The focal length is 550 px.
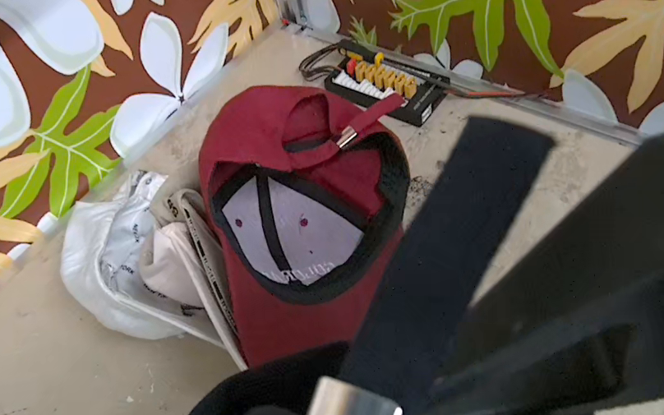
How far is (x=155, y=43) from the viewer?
2.371 feet

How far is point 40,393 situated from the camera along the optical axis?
0.51m

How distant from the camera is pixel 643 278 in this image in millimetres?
79

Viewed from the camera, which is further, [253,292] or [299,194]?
[299,194]

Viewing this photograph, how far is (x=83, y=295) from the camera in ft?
1.61

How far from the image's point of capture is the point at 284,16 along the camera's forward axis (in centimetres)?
87.8

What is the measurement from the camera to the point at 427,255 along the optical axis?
0.09 m

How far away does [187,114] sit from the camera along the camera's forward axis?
2.425 ft

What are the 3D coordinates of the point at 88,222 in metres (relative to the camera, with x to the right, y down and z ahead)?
(-0.236, 0.016, 0.532)

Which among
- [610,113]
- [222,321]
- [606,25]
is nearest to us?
[222,321]

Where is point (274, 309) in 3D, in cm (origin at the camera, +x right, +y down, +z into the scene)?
(-4.6, 7.8, 43.6)

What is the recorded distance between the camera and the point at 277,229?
0.55 m

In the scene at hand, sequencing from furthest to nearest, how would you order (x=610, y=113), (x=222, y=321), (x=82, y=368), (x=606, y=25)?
(x=610, y=113) → (x=606, y=25) → (x=82, y=368) → (x=222, y=321)

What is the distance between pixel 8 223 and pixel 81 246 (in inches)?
6.78

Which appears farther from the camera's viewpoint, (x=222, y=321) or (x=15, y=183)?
(x=15, y=183)

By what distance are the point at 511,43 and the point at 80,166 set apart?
54.1 cm

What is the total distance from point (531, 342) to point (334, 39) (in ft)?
2.54

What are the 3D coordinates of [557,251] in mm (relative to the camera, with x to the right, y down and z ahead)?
(36, 7, 90)

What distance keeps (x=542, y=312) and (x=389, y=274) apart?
2.5 cm

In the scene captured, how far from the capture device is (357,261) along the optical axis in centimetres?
49.6

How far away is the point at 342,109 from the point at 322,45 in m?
0.27

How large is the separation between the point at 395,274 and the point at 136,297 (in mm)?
440

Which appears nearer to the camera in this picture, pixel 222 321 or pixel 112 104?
pixel 222 321
